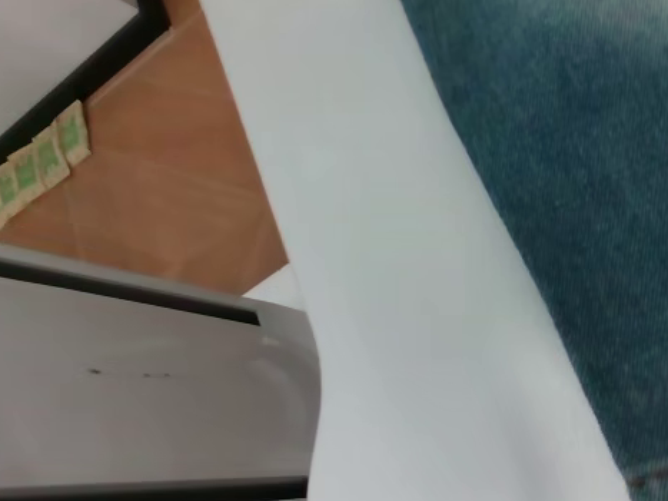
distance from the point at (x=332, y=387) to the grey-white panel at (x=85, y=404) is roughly 12.0 in
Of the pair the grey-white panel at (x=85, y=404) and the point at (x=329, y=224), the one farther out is the grey-white panel at (x=85, y=404).
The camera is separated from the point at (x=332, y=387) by 10.7 in.
